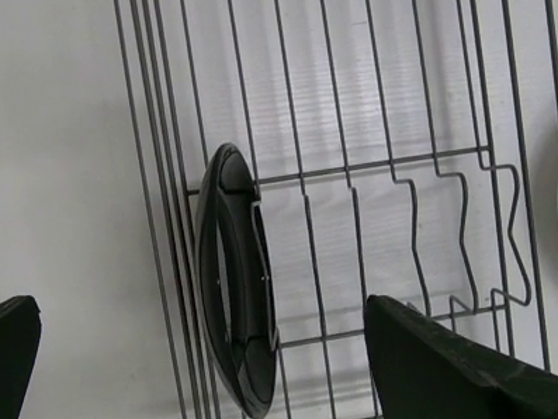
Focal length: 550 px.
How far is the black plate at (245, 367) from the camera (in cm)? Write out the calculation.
Real size: about 13.2 cm
Opposite edges: (218, 149), (250, 417)
Size in the image = sqrt((250 - 218)^2 + (417 - 149)^2) = 270 px
Depth = focal length * real size / size in the image = 550 * 13.2 / 270 = 26.9 cm
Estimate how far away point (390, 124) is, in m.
0.382
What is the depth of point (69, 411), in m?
0.376
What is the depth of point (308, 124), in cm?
37.8
